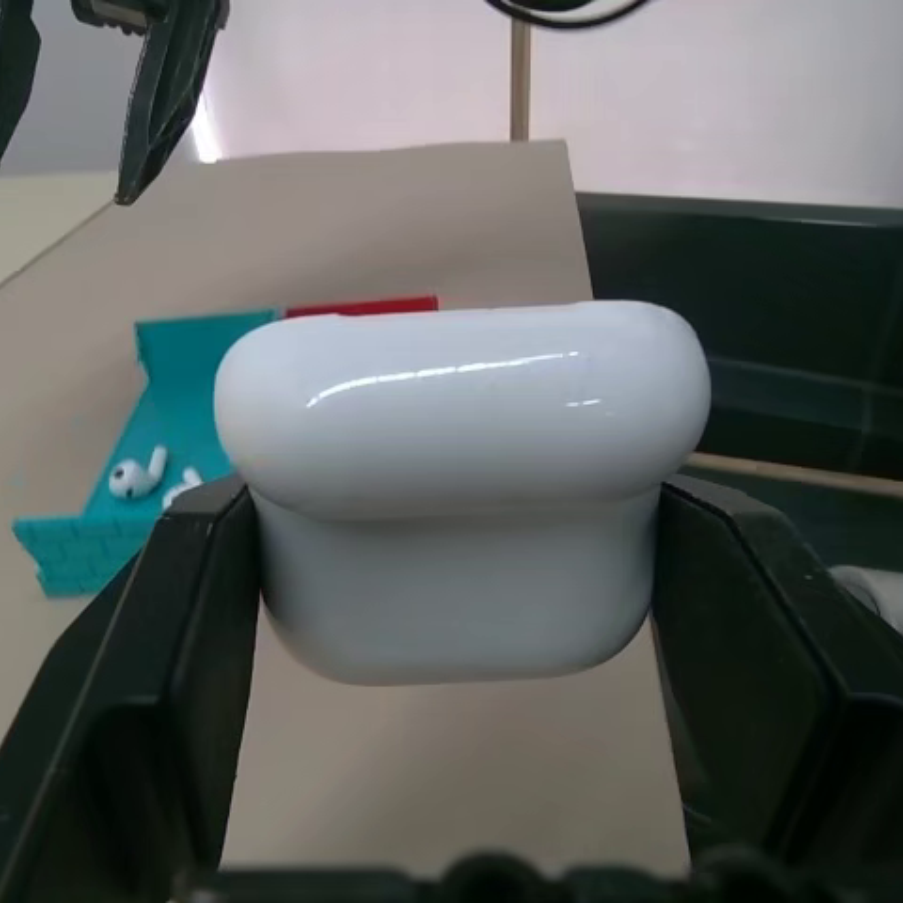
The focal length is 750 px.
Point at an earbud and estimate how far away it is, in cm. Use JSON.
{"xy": [130, 480], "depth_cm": 27.5}
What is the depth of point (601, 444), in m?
0.074
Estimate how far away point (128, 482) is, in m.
0.274
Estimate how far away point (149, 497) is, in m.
0.280
